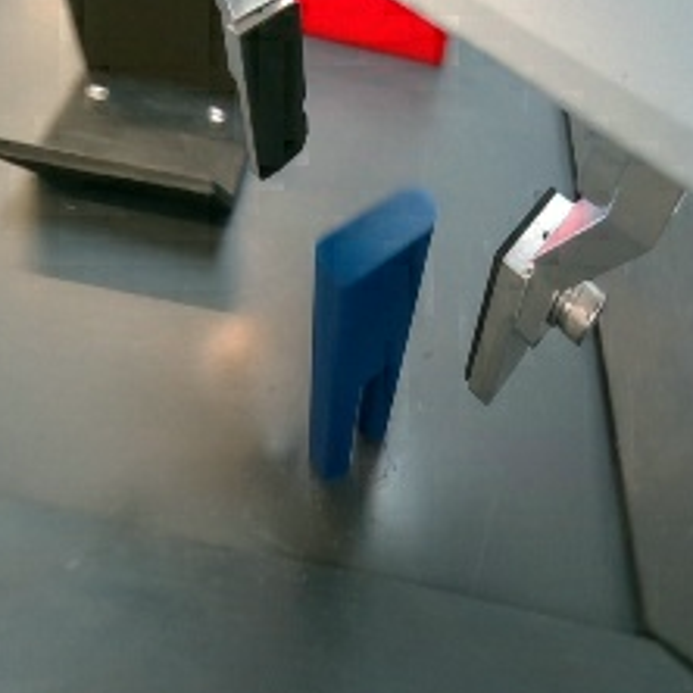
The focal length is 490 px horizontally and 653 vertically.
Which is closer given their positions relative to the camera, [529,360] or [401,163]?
[529,360]

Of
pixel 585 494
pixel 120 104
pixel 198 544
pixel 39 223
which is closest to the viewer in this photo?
pixel 198 544

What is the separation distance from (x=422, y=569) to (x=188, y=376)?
0.411 feet

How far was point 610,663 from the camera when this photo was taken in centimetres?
16.9

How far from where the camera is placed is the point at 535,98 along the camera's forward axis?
13.98 inches

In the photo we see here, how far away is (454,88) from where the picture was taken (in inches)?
13.87

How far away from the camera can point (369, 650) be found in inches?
6.06

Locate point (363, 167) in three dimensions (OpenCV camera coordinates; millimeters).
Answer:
(11, -85, 306)

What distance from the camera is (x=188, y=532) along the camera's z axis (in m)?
0.20

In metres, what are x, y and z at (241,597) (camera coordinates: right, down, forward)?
(-0.035, 0.064, 0.165)

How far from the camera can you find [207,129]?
0.30m

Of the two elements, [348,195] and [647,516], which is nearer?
[647,516]

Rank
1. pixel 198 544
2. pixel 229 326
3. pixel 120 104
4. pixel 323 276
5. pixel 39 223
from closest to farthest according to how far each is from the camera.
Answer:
1. pixel 323 276
2. pixel 198 544
3. pixel 229 326
4. pixel 39 223
5. pixel 120 104

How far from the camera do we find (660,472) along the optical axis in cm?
20.5

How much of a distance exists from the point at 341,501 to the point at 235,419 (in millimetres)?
56

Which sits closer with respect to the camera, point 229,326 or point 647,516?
point 647,516

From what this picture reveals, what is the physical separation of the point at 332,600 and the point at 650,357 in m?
0.17

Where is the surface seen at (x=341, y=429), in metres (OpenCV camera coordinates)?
(-0.002, 0.024, 0.188)

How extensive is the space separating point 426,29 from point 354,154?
0.10 m

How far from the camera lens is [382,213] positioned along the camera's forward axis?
0.473 ft

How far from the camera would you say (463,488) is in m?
0.22

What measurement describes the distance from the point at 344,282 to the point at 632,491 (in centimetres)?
15.9

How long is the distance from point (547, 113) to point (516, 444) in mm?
210
